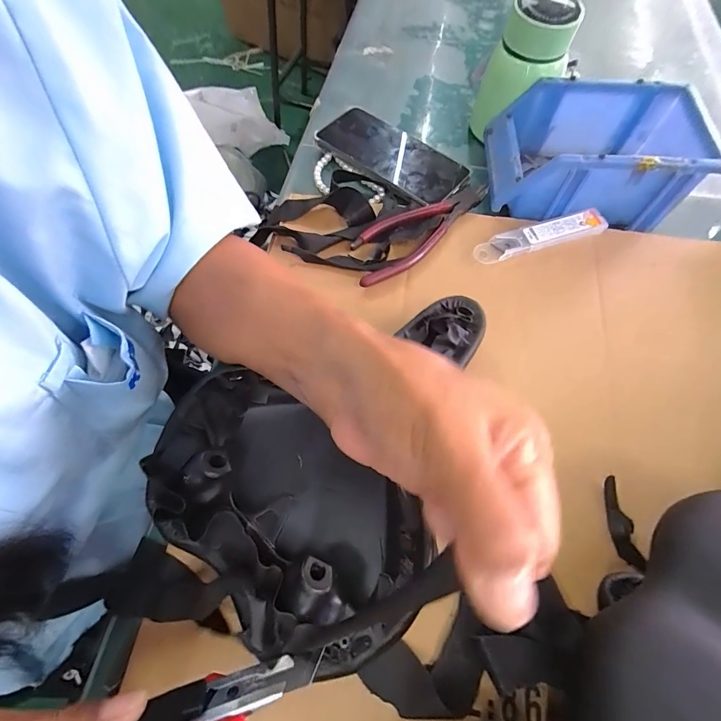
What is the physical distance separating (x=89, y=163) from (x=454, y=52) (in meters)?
0.58

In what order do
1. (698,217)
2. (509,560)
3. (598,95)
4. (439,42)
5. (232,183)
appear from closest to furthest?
(509,560)
(232,183)
(598,95)
(698,217)
(439,42)

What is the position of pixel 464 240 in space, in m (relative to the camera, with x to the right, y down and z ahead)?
(0.098, -0.112, 0.350)

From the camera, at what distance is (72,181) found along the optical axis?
6.31 inches

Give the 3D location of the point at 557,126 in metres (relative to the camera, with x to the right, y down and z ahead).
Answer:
(0.207, -0.246, 0.392)

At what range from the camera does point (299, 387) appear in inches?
6.94

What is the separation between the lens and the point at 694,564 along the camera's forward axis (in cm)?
17.5

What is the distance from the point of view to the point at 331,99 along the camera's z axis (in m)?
0.47

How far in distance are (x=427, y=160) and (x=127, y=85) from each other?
29.4 cm

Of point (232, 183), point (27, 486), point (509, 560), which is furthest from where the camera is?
point (232, 183)

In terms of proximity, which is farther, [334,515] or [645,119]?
[645,119]

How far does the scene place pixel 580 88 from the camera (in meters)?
0.36

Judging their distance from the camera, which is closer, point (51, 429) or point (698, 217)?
point (51, 429)

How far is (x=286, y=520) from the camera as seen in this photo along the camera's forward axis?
0.22 meters

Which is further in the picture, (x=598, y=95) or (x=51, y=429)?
(x=598, y=95)

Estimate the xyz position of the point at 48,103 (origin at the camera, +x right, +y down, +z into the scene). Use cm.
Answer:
(-12.4, -10.2, 14.9)

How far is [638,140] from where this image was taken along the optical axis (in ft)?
1.31

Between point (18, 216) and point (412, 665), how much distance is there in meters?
0.29

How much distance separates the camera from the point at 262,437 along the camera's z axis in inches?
9.21

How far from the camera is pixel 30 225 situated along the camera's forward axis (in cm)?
16.0

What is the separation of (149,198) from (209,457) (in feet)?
0.46

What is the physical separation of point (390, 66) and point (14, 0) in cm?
50.2

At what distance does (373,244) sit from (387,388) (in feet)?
0.78
